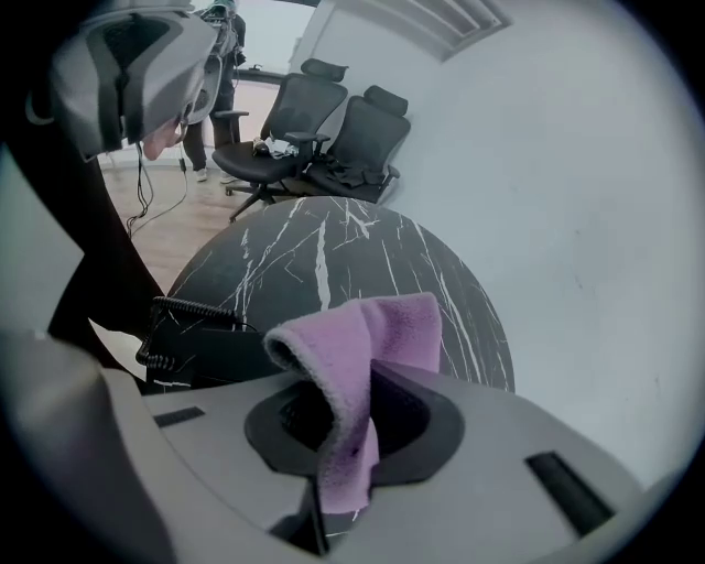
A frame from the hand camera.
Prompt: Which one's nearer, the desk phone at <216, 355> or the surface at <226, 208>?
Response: the desk phone at <216, 355>

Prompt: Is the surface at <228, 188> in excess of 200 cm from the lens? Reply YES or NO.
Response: NO

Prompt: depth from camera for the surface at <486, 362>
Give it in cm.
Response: 32.0 cm

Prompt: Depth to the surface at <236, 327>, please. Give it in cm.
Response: 17.5 cm

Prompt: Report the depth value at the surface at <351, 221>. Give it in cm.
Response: 36.9 cm

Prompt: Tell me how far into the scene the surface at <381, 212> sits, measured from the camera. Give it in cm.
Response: 44.9 cm

